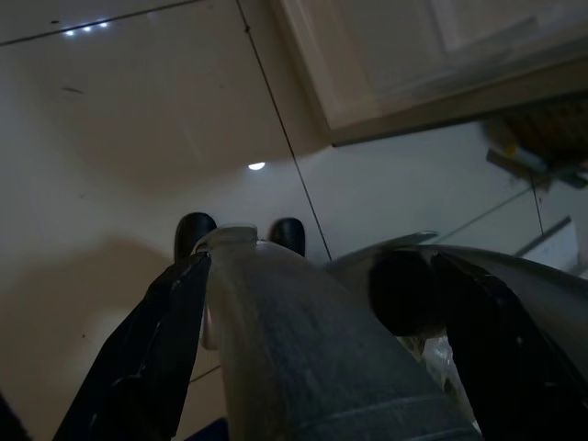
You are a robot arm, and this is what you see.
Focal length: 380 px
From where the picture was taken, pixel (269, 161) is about 0.643 m away.
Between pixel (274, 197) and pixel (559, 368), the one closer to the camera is pixel (559, 368).
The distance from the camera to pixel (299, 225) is 0.650 m.
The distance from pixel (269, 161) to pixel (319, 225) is 0.147 m.
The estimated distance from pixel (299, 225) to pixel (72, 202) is 0.349 m.
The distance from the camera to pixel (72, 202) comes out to 0.542 m.
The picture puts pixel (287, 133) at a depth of 0.649 m.
